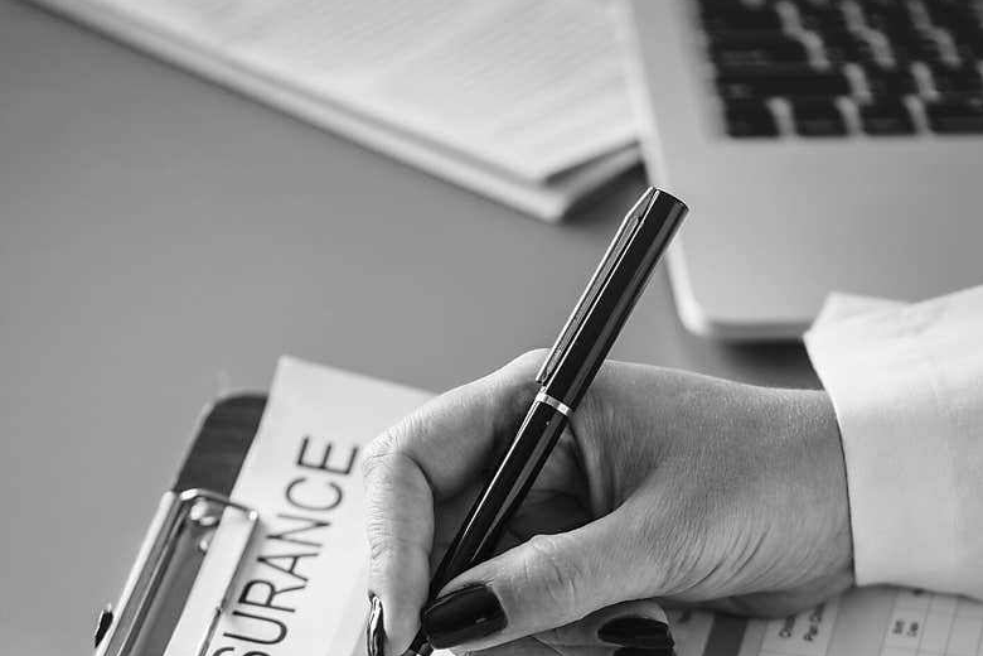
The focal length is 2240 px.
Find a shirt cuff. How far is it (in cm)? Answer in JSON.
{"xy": [889, 442], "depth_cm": 57.1}
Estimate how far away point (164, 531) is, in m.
0.583
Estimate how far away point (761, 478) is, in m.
0.561
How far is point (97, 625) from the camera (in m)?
0.570
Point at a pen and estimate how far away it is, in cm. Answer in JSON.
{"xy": [556, 396], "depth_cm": 53.9}
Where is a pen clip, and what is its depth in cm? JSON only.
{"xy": [590, 294], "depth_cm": 54.3}
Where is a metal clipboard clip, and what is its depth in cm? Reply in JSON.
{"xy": [130, 630], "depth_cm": 56.1}
